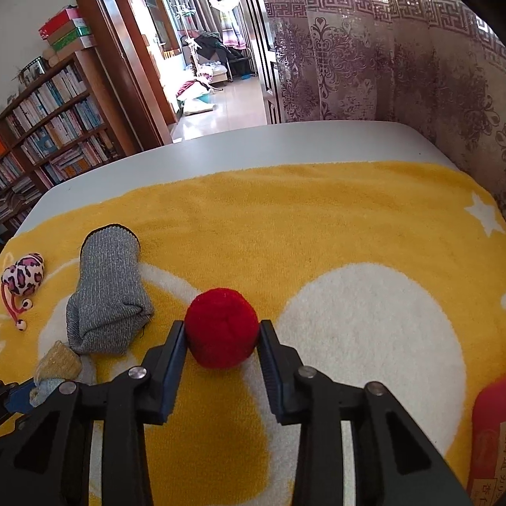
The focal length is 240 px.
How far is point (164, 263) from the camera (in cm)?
19.0
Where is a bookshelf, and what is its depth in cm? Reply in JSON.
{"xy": [64, 127], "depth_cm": 107.0}
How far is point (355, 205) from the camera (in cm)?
17.7
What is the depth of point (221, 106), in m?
2.470
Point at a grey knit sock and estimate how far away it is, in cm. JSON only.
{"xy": [109, 306], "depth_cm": 12.6}
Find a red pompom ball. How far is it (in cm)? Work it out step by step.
Position in the image: (220, 320)
Edge pixels: (186, 335), (257, 320)
Apparent size = √((257 − 186)² + (335 − 320)²) = 73 px
Actual size ≈ 3.5 cm
Depth = focal length × actual size / apparent size = 240 × 3.5 / 73 = 11.5 cm
